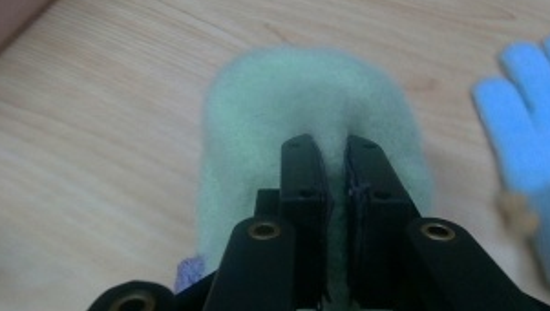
> Is pixel (11, 92) out past 20 inches from the camera? Reply YES or NO.
NO
> I'm wondering how far pixel (11, 92) is from pixel (338, 21). Round it. Reply in plain English.
I'd say 7 inches.
> Pixel (507, 42) is how far from the camera? Round it. Reply in plain English.
Depth: 8 inches.
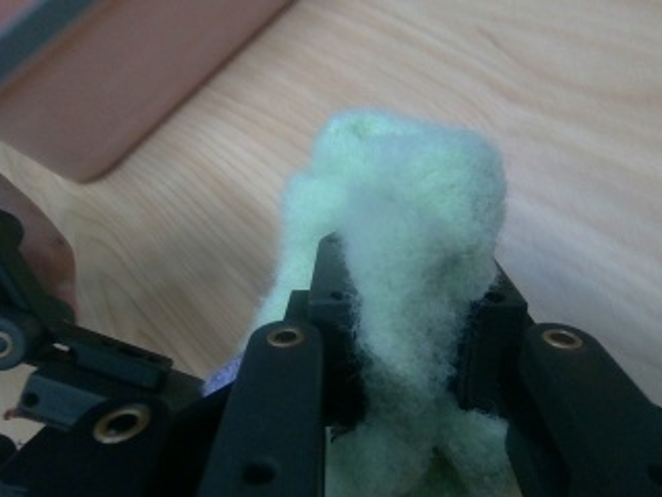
> Is pixel (487, 334) out past 1.5 inches from the camera? Reply YES or NO.
YES
> I'm wondering how far pixel (110, 232) is from pixel (238, 110). Round it. Reply in plain English.
I'd say 4 inches.
> Pixel (619, 396) is how far from the camera? Round it. Reply in plain English.
Depth: 2 inches.
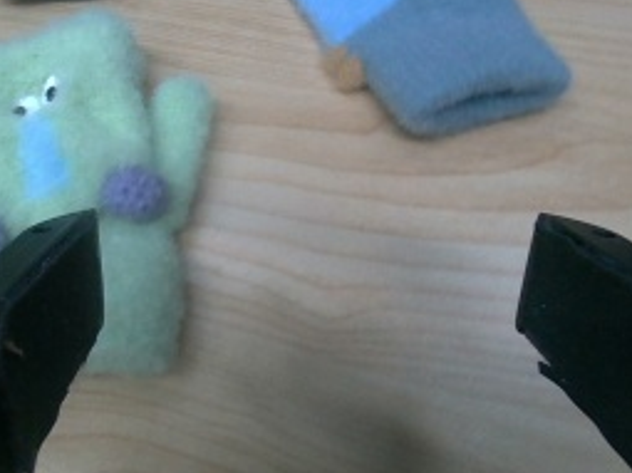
> Is pixel (546, 97) out past 9 inches from the camera? Reply YES or NO.
NO
> I'm wondering how far pixel (546, 97) is from pixel (120, 243). Round it. Reply in plain English.
I'd say 5 inches.
> Pixel (489, 360) is how far from the camera? Round it. Reply in plain English.
Depth: 6 inches.
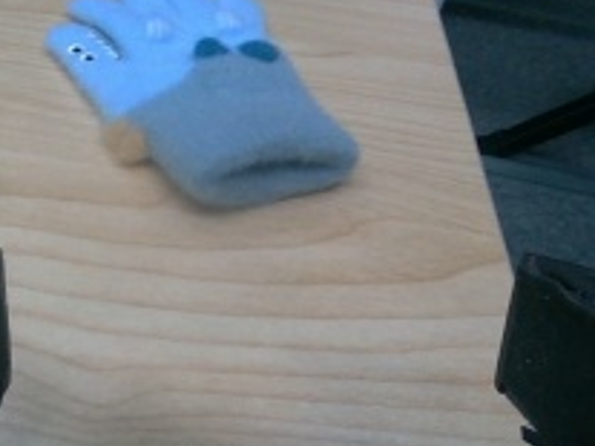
> Is pixel (248, 220) out past 10 inches from the camera? Reply YES or NO.
NO
> I'm wondering how far pixel (38, 116) is from pixel (504, 113). Round it. Reply in plain English.
I'd say 55 inches.
> Pixel (254, 438) is how far from the camera? Round it. Reply in plain English.
Depth: 5 inches.
